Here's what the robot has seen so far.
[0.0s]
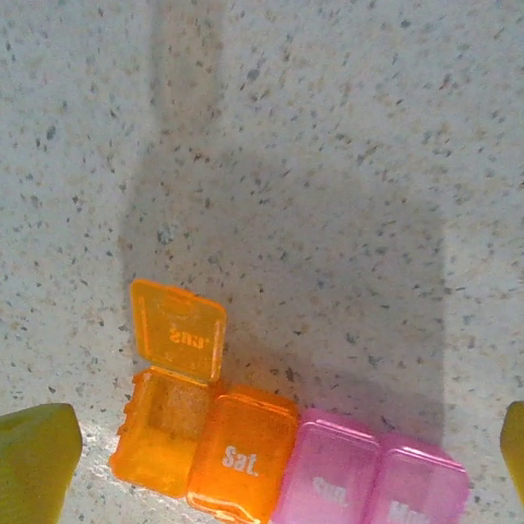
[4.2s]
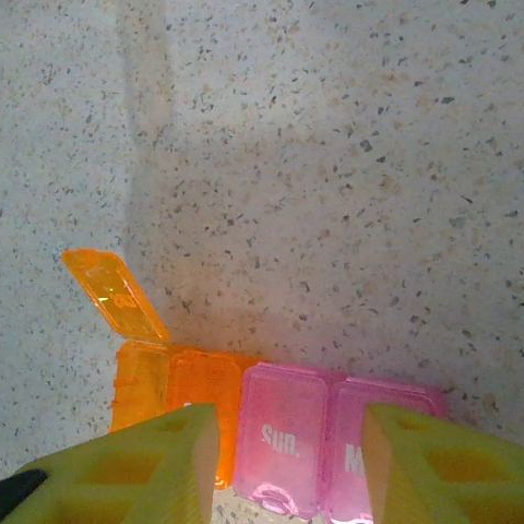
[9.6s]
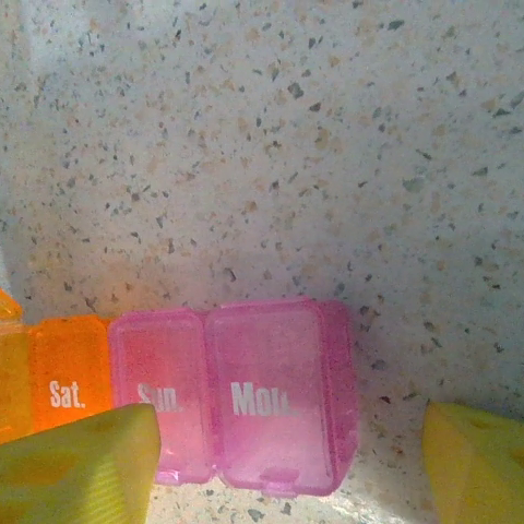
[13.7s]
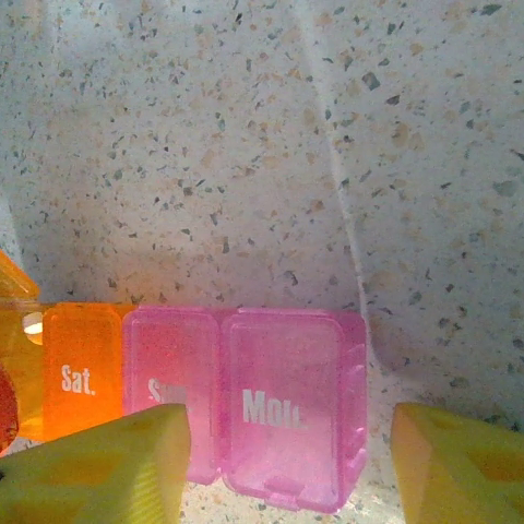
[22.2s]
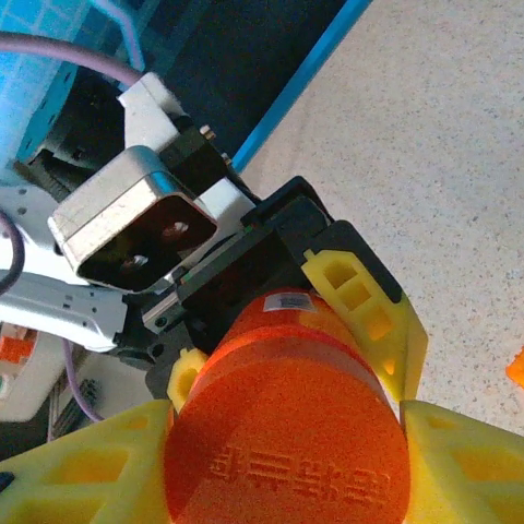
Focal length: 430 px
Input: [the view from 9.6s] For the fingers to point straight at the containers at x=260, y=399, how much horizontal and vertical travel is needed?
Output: Left by 0.6 cm; up by 0.5 cm.
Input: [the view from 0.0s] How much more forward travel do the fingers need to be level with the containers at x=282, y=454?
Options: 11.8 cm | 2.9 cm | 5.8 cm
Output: 2.9 cm
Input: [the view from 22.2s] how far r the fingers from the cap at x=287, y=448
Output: 1.7 cm.
